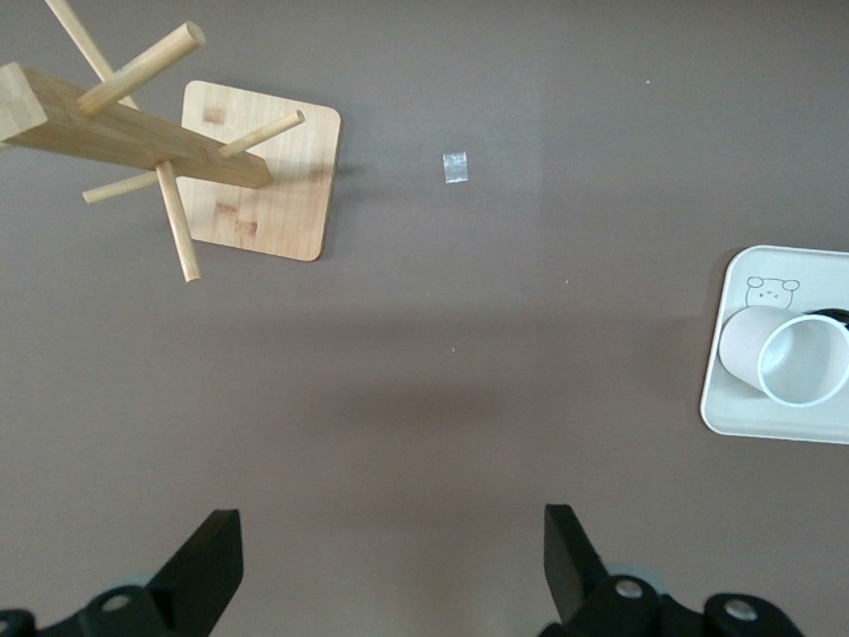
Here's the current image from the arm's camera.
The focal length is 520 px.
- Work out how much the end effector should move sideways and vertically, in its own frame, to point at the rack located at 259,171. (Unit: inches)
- 6.1 inches left / 7.1 inches up.
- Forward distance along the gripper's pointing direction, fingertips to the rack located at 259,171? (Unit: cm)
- ~35.2 centimeters.
